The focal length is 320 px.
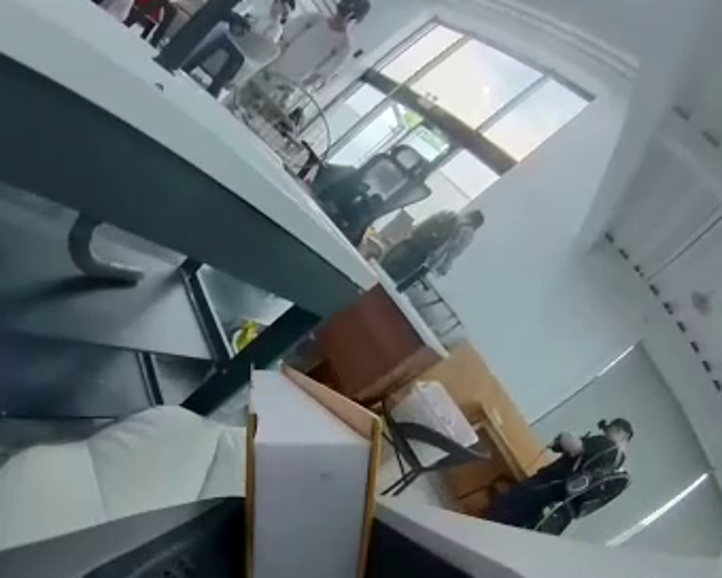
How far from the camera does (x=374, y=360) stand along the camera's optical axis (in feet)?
4.24

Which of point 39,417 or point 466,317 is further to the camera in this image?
point 466,317

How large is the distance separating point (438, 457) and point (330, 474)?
1593mm

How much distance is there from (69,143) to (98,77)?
5.0 centimetres

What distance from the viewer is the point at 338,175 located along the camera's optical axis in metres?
2.36

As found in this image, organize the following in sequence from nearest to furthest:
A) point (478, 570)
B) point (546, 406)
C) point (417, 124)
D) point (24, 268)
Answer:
point (478, 570)
point (24, 268)
point (546, 406)
point (417, 124)

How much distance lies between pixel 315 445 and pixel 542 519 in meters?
2.91

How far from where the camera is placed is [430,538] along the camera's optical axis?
6.3 cm

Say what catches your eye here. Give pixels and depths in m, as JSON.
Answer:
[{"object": "seat", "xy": [79, 472], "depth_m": 0.304}, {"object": "book", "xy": [313, 502], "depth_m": 0.072}]

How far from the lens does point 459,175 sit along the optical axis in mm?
4924

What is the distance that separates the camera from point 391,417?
1537 millimetres

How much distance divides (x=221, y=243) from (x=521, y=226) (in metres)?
4.40

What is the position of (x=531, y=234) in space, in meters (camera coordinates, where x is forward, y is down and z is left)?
(4.007, -0.712, -2.151)

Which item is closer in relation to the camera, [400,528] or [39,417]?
[400,528]

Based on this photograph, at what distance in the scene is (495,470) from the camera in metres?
3.03

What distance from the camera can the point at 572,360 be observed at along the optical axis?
359.8cm

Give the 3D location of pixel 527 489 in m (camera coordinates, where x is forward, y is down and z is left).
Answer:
(2.392, 1.653, -1.515)

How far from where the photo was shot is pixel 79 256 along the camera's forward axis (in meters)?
0.39
